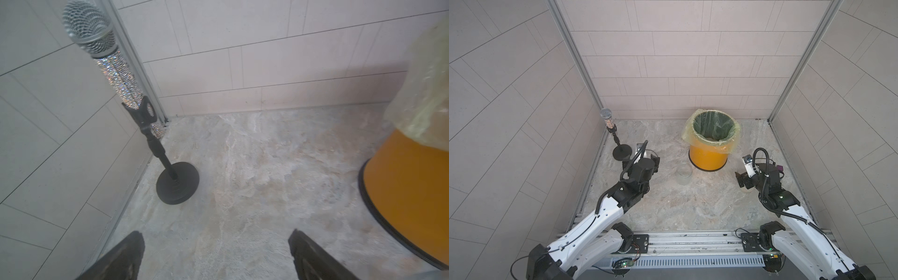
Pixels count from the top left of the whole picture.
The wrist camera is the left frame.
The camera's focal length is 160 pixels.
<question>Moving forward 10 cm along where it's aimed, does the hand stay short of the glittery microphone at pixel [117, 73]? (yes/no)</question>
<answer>Yes.</answer>
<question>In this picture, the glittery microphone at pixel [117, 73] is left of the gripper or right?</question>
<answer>Should be left.</answer>
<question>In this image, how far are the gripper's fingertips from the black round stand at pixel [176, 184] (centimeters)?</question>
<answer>It measures 30.9 cm.</answer>
